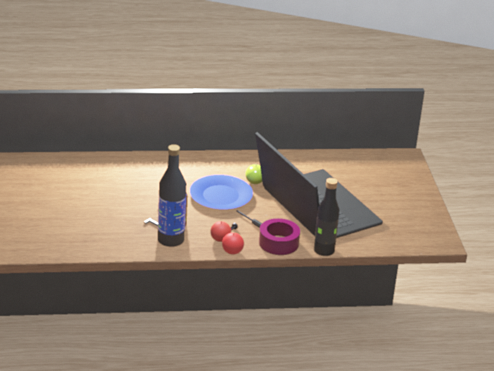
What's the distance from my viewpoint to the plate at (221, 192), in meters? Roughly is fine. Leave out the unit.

3.9

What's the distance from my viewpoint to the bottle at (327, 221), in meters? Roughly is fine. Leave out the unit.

3.6

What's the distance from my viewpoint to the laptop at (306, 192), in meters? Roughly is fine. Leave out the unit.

3.7

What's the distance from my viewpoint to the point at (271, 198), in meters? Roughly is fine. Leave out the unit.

3.9

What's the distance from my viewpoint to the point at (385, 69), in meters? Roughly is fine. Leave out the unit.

6.2

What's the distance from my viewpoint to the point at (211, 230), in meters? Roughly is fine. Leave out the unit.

3.7

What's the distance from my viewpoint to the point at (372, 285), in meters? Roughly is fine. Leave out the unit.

4.6

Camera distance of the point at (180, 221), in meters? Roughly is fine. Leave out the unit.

3.7

